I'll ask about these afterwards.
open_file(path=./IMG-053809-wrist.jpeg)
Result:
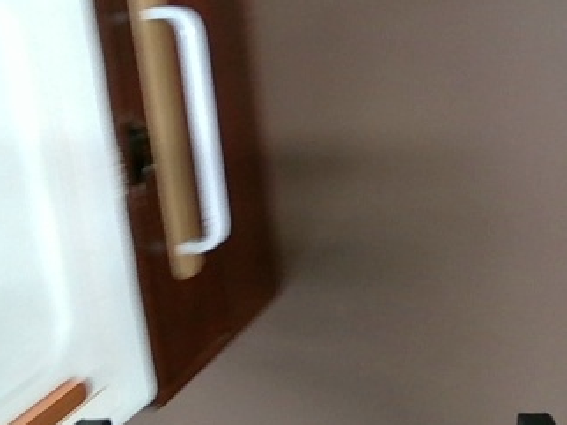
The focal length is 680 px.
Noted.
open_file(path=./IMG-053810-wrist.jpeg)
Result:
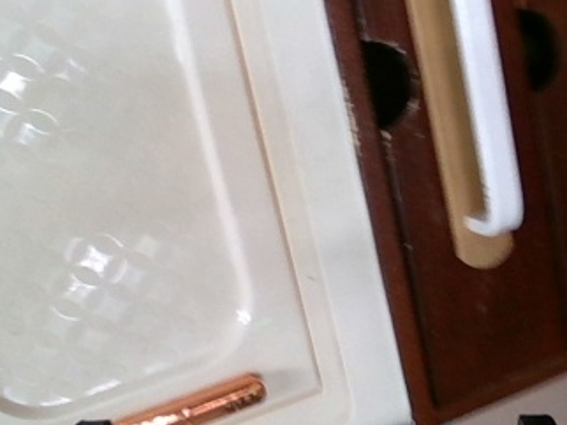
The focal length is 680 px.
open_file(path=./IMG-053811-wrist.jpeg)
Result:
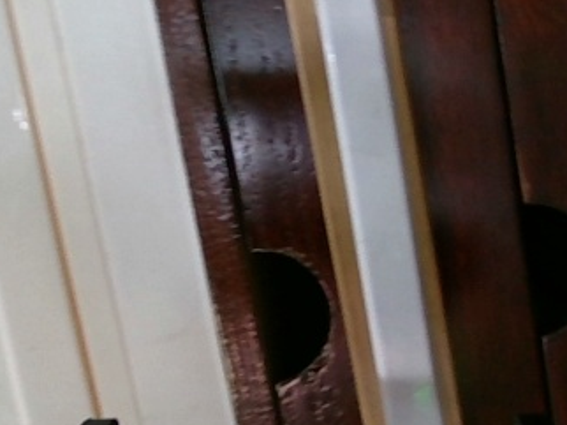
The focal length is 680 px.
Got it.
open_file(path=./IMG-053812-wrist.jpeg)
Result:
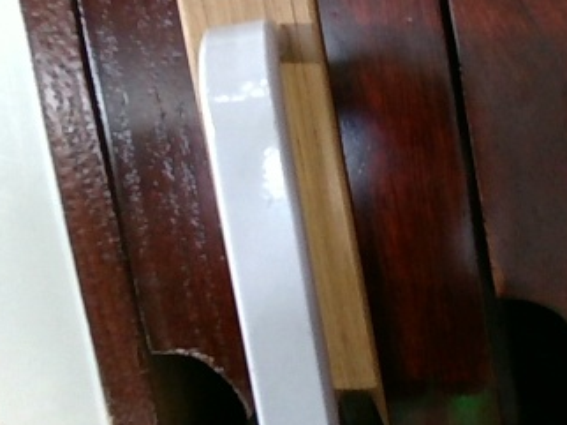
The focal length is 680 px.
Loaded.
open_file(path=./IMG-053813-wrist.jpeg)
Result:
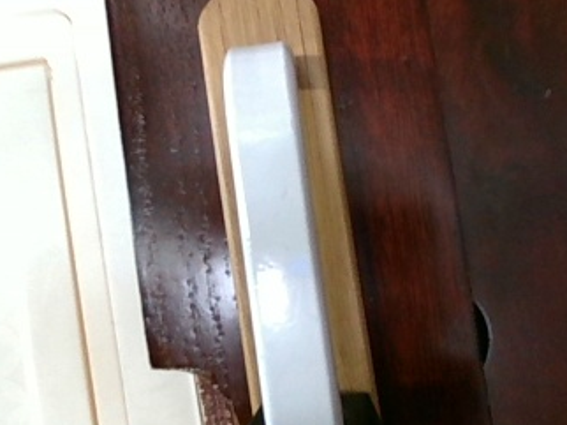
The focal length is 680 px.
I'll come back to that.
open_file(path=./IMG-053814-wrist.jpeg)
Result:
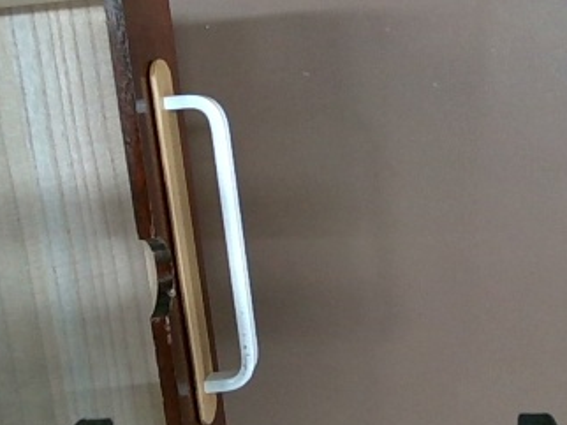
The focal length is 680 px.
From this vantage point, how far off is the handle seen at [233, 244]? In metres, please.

0.379

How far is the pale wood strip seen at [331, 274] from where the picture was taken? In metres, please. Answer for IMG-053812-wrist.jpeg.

0.149

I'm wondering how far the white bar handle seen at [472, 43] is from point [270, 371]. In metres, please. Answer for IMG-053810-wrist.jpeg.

0.172

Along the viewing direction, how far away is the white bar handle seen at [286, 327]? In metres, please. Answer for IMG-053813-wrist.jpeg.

0.141

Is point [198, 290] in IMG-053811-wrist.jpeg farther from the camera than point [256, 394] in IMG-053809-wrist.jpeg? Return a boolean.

false

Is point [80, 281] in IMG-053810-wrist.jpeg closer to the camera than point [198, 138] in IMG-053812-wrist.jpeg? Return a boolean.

false

